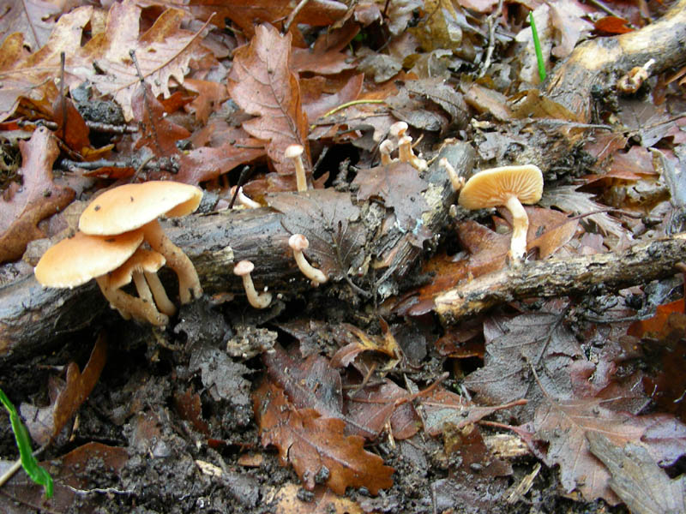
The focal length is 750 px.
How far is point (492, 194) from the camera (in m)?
0.369
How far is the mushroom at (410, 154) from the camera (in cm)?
43.5
